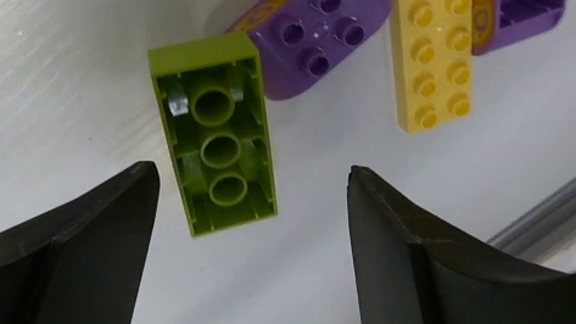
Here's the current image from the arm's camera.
The purple brick near x=334, y=1 sits, compared with the small cube near x=207, y=82, to the right in the photo.
In image terms, the vertical direction the purple brick near x=334, y=1 must move to reach the small cube near x=207, y=82 is down.
